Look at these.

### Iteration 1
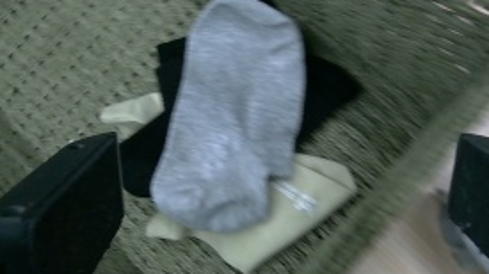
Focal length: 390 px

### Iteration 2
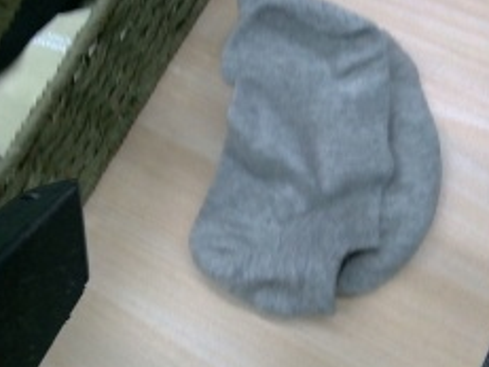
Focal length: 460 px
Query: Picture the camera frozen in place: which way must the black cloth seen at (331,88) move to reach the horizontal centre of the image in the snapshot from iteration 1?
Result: left
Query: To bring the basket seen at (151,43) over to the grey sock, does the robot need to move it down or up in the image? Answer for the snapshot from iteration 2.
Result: down
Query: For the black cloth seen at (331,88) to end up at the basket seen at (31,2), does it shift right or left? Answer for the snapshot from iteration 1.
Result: left
